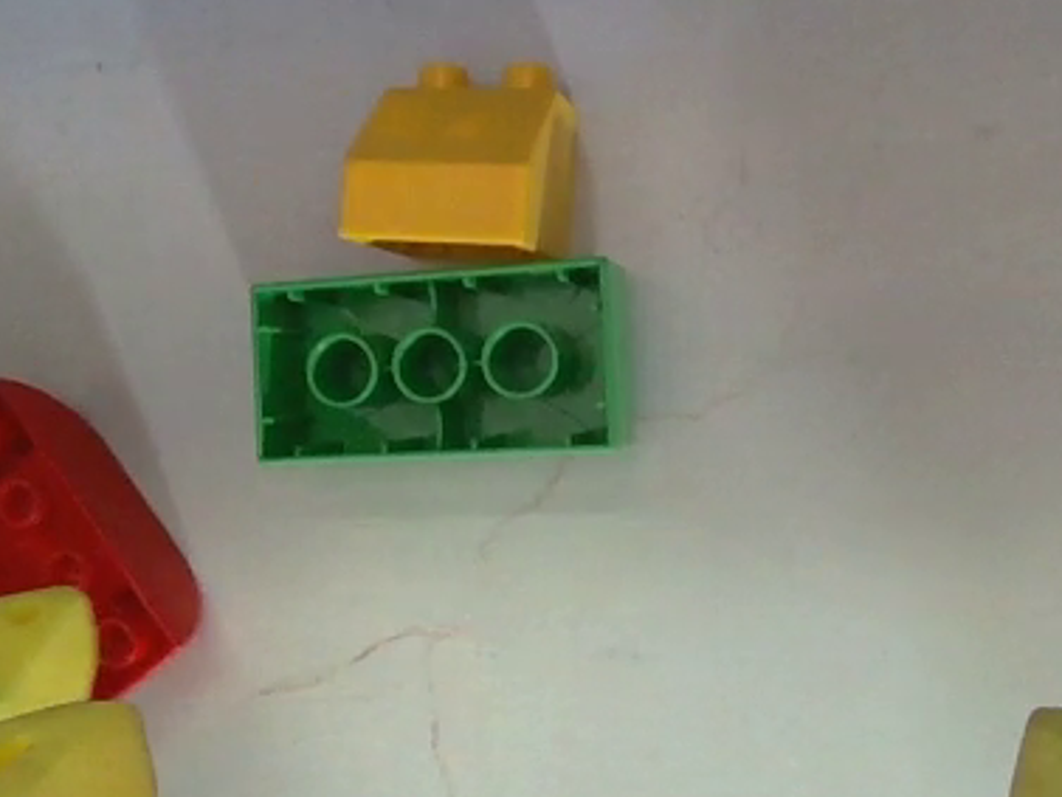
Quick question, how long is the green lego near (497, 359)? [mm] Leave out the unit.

65

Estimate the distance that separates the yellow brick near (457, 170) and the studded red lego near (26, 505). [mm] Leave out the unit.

107

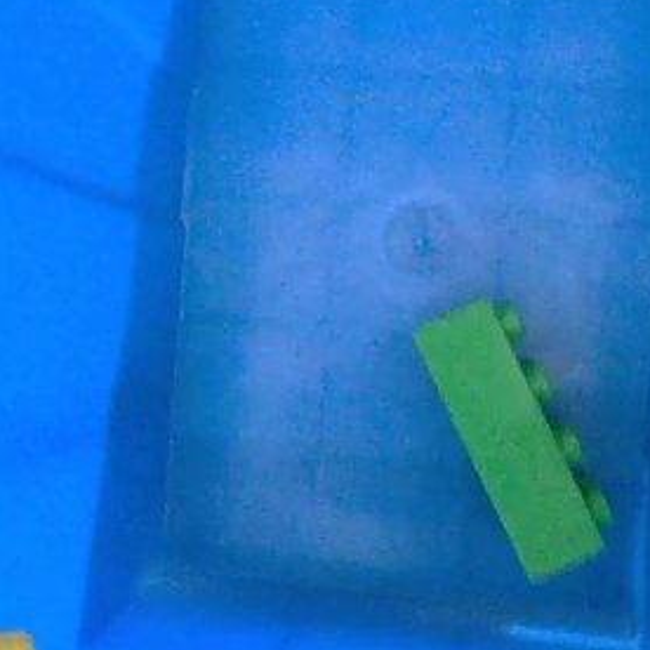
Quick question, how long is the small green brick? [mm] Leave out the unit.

63

